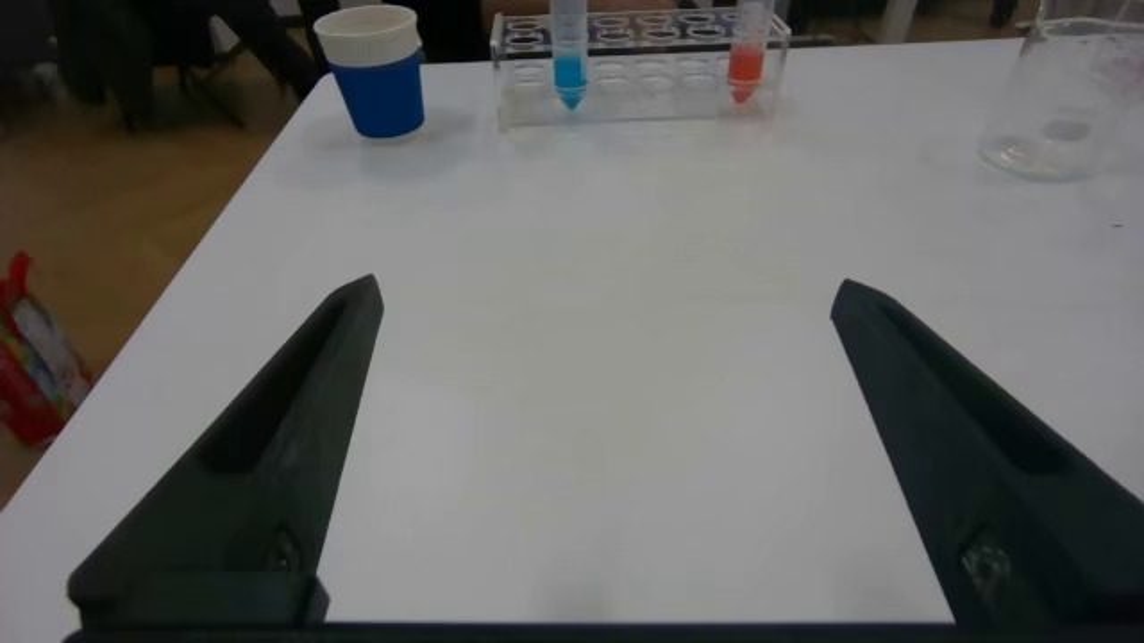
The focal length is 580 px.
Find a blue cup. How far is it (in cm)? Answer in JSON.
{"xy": [367, 34], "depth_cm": 40.7}
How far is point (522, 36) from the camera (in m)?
0.488
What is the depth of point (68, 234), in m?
1.631
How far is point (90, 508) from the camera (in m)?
0.243
